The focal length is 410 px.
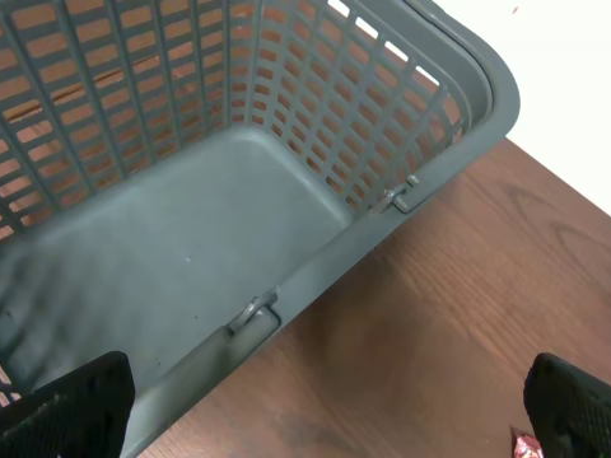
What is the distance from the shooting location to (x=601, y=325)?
52.1 centimetres

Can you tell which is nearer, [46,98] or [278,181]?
[46,98]

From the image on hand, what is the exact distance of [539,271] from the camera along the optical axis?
0.547m

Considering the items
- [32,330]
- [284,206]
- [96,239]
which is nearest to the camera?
[32,330]

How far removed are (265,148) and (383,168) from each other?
178 mm

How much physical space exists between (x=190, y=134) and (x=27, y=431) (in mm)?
451

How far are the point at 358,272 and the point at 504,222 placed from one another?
24.4 cm

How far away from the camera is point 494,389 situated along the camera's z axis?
18.01 inches

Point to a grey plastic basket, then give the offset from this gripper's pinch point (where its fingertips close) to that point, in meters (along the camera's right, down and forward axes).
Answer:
(234,191), offset (-0.086, -0.078, 0.395)

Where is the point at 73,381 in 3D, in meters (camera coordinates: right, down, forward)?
(-0.044, 0.029, 0.079)

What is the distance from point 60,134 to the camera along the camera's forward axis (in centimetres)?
36.8

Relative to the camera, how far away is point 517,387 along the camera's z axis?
462 millimetres

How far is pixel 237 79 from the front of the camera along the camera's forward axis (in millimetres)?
473

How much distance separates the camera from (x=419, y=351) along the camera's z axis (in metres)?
0.464

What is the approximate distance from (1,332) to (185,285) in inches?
6.33

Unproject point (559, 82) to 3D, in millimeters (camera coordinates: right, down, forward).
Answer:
(366, -212, 572)

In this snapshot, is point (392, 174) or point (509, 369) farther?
point (509, 369)

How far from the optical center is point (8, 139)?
339 mm
